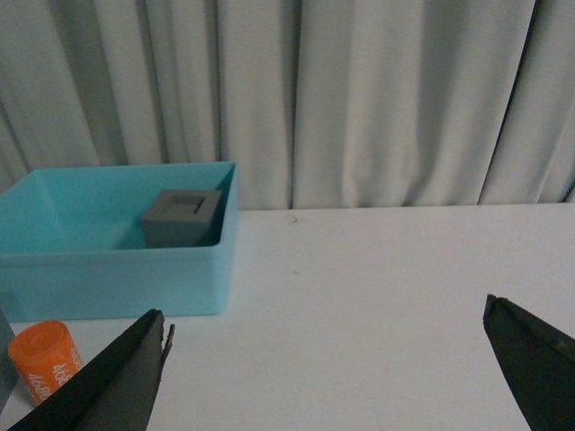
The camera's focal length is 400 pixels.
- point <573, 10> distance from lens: 53.0 centimeters.
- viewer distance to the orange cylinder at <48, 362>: 32.3 centimeters.
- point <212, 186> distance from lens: 63.1 centimeters.
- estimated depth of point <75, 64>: 57.0 centimeters.
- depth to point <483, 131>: 62.8 centimeters.
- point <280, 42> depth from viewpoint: 55.4 centimeters.
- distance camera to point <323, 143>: 62.4 centimeters.
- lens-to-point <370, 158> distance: 66.1 centimeters.
